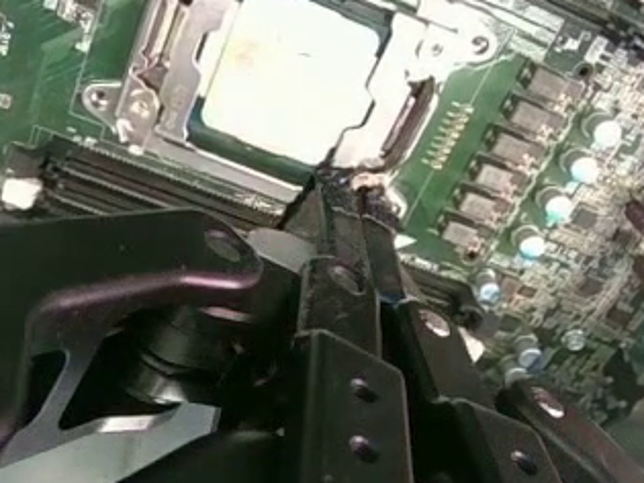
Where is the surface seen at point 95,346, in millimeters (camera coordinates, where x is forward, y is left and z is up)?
(94, 27, -12)

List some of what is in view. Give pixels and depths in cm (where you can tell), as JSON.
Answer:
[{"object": "thin wire lever", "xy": [416, 117]}, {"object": "cpu", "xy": [289, 66], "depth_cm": 22.2}]

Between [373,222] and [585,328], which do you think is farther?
[585,328]

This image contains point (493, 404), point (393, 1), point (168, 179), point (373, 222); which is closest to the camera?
point (493, 404)

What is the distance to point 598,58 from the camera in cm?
23.5

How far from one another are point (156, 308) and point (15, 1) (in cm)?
15.0

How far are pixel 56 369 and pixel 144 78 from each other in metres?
0.148

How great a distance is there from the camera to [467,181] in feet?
0.824

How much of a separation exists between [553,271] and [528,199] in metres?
0.029

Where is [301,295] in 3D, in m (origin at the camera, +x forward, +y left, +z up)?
(0.113, 0.003, -0.008)

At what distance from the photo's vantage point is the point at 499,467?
3.54 inches

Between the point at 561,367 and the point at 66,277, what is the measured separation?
0.235 metres

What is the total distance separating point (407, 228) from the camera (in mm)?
259

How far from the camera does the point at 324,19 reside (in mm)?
216

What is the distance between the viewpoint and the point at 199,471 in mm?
78

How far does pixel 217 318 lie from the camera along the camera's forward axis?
0.105 metres

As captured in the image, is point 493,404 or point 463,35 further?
point 463,35

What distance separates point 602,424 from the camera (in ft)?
0.973
